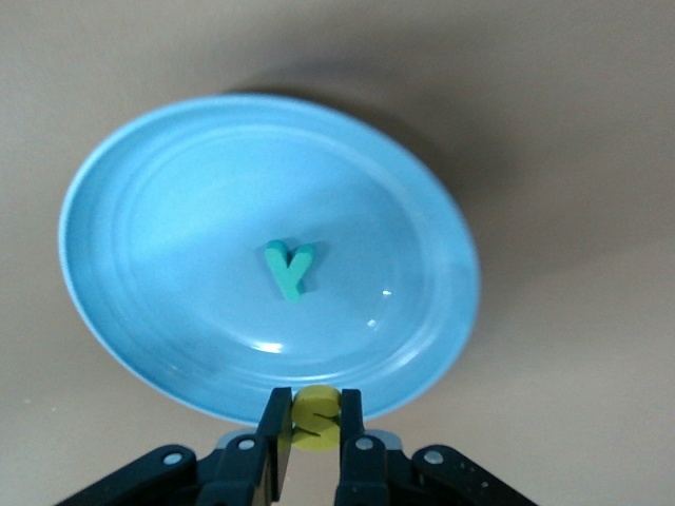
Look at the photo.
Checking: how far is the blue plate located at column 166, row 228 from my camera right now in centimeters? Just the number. 20.0
